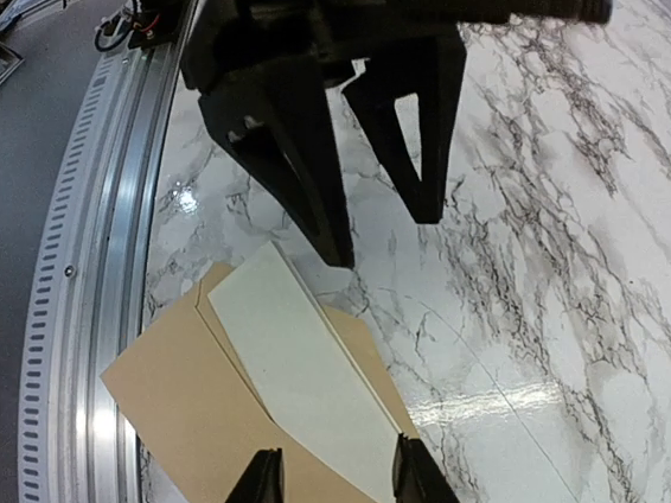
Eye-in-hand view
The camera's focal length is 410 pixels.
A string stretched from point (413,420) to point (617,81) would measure 40 cm.
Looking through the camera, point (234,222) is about 30 cm away.
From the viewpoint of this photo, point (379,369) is 25 cm away.
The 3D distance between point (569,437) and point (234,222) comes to 28 cm.
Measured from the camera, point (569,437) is 22 cm away.
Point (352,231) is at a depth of 29 cm.
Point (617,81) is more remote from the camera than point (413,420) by 11 cm.
